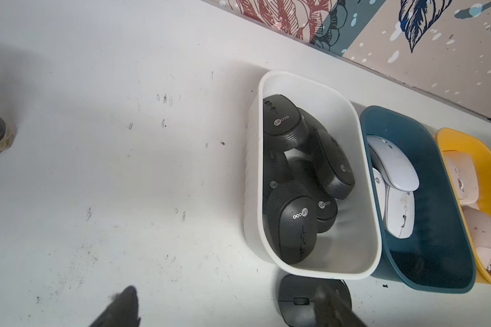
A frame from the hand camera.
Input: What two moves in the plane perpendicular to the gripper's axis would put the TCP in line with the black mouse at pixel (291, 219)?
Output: right 7.4 cm, then down 7.0 cm
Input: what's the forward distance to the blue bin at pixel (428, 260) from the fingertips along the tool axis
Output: roughly 18.3 cm
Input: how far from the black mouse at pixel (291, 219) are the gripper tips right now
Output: roughly 16.8 cm
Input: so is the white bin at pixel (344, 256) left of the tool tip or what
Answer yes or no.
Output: no
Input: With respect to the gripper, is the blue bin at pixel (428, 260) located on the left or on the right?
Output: right
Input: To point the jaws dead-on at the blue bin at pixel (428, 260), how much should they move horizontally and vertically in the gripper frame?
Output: right 31.3 cm, then down 18.4 cm
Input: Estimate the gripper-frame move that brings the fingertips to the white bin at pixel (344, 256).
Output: right 15.2 cm, then down 13.3 cm, then forward 14.3 cm
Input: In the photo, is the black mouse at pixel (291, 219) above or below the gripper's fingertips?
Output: above
